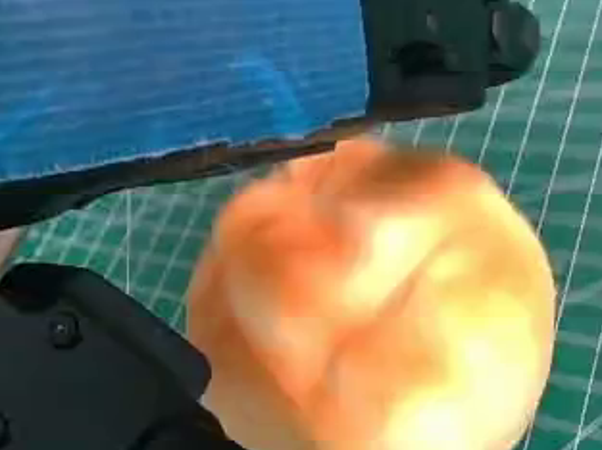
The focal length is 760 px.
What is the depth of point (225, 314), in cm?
14.0
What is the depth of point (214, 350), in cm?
14.1
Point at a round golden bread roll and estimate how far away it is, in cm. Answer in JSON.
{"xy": [372, 299], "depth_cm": 13.2}
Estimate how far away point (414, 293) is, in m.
0.131
